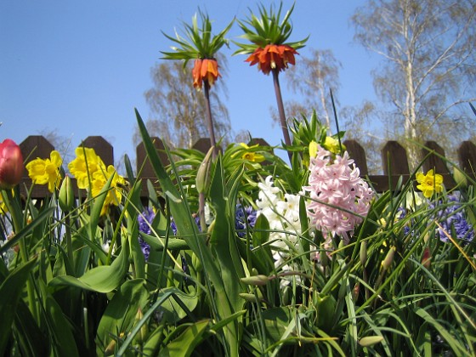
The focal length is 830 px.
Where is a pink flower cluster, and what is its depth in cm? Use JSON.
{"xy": [336, 195], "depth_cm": 103.9}
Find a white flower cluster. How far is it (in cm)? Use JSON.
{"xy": [280, 221], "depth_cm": 118.9}
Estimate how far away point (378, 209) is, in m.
1.104
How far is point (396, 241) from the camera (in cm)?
102.9
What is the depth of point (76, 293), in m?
0.961
